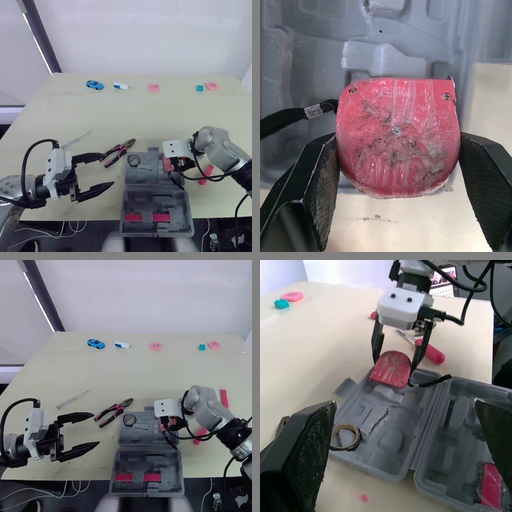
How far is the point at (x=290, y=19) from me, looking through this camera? Roughly 104 millimeters.
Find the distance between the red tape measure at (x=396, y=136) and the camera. Roughly 86 millimeters.
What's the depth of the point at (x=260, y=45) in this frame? Roughly 94 millimeters.
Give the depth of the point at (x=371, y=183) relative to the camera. Roughly 82 millimeters.
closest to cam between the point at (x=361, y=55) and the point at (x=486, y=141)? The point at (x=486, y=141).
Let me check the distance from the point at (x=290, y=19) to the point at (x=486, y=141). Roughly 111 millimeters.
